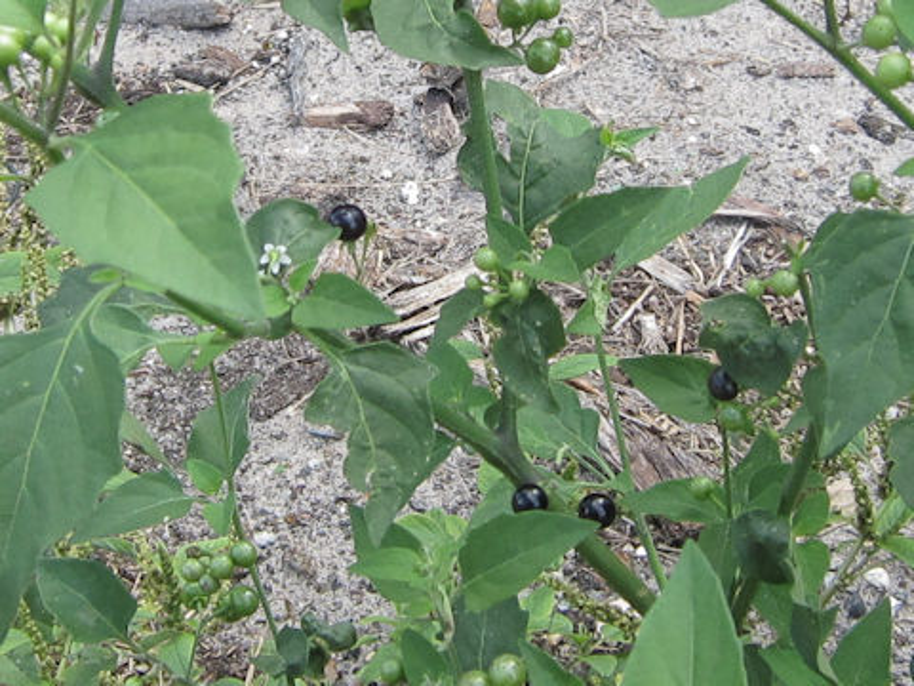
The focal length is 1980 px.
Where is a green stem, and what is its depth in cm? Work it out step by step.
Location: (235, 502)
Edge pixels: (210, 363), (273, 639)
Size in the image = √((273 − 210)² + (639 − 363)²) = 283 px
Physical size ≈ 6.8 cm
Distance = focal length × physical size ÷ size in the image = 1980 × 6.8 ÷ 283 = 47.6 cm
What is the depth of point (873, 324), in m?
0.351
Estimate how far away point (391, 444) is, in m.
0.382
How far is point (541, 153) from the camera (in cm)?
41.4
